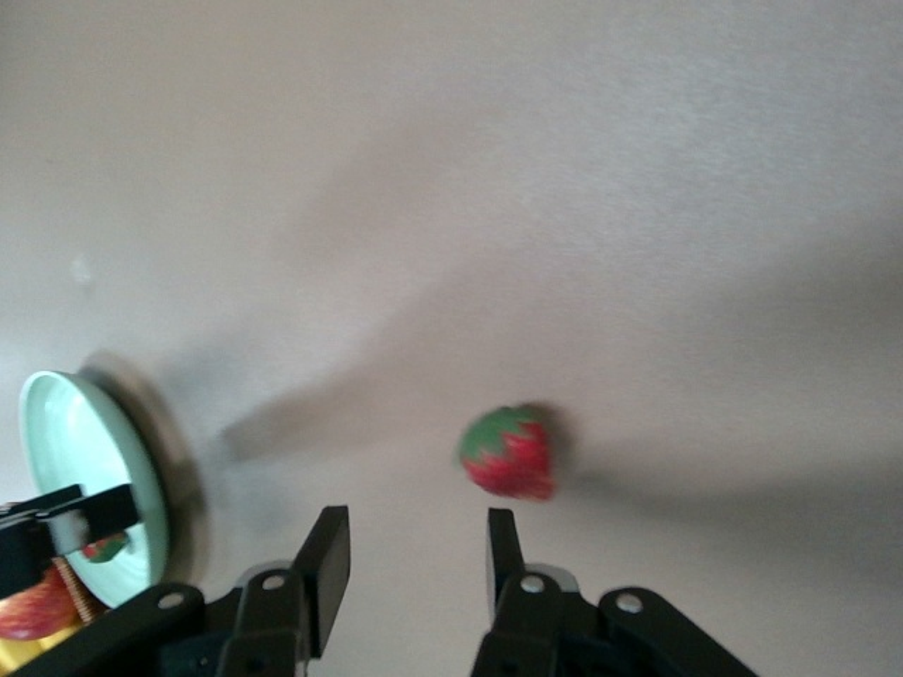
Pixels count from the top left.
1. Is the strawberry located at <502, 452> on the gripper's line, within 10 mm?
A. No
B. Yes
A
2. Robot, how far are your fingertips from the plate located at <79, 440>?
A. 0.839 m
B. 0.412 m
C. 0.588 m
B
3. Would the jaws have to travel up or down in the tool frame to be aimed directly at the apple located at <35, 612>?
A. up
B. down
B
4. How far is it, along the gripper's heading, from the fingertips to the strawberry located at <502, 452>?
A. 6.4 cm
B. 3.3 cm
B
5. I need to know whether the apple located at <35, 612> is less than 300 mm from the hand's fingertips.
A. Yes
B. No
B
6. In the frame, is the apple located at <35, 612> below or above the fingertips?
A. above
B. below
B
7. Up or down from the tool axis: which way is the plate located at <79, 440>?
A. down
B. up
A
